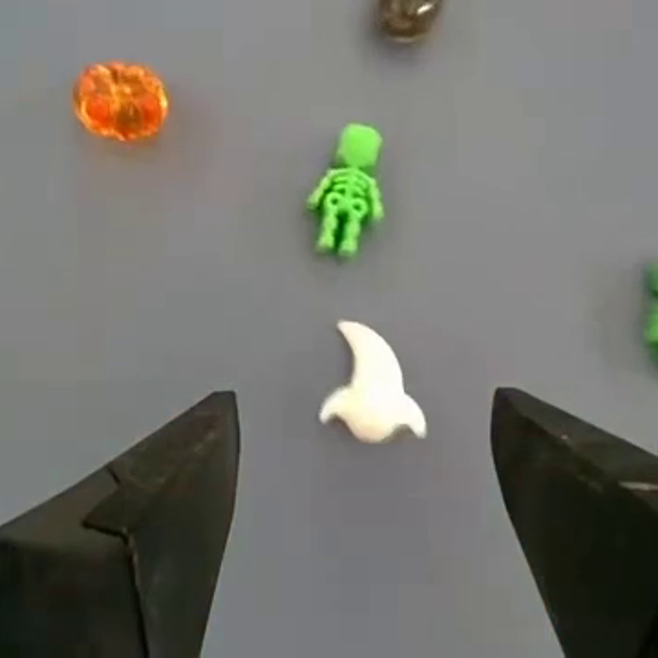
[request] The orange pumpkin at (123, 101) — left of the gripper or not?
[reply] Yes.
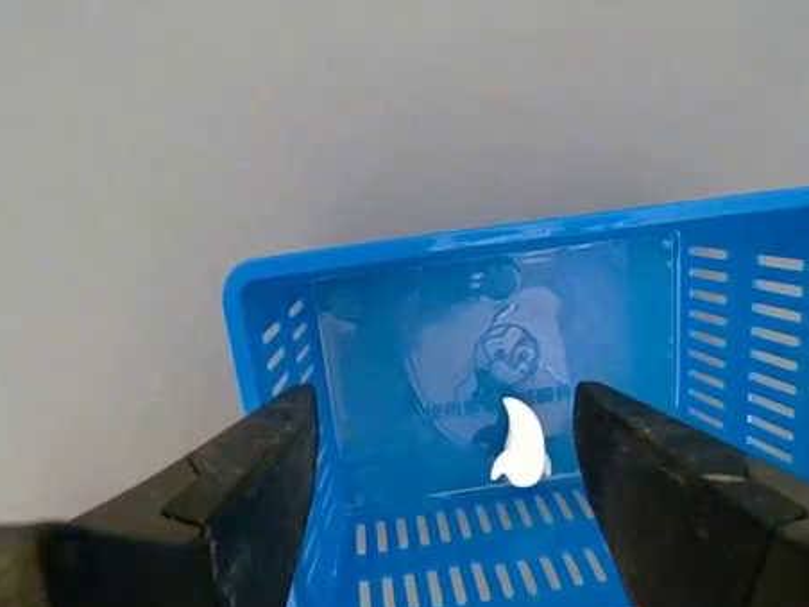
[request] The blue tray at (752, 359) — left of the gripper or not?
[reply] No.
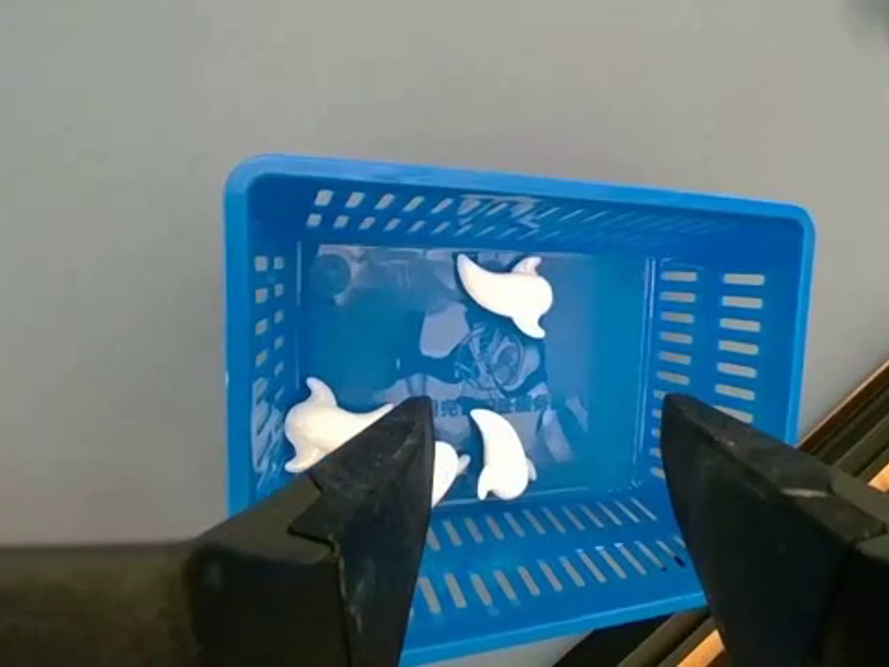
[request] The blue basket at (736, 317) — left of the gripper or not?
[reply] No.
